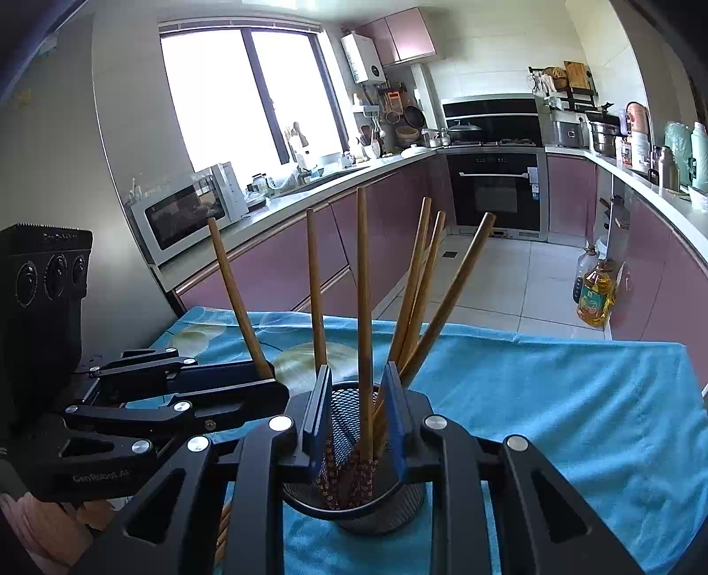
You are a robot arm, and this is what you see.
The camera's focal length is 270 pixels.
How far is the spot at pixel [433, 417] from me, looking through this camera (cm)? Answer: 8 cm
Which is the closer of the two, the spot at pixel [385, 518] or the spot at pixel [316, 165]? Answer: the spot at pixel [385, 518]
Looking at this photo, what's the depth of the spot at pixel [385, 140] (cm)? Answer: 213 cm
